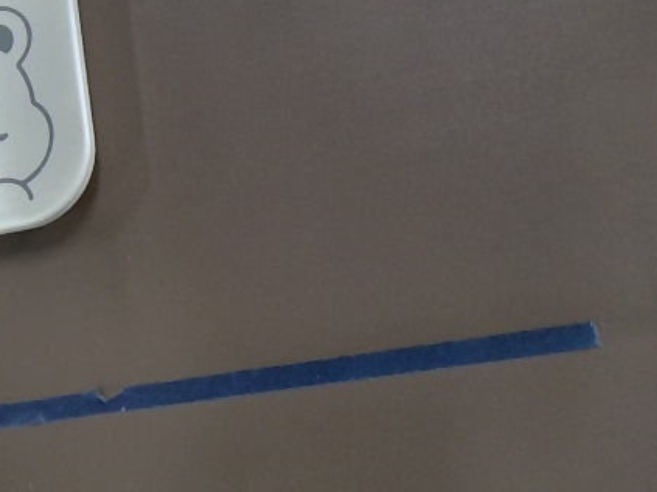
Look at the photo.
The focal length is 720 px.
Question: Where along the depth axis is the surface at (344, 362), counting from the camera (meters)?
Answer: 0.284 m

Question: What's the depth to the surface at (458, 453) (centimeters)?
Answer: 27.6 cm

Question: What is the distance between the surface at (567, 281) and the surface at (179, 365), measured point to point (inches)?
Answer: 6.1 in

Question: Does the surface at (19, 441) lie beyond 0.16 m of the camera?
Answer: yep

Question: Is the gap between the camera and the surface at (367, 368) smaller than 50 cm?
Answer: yep

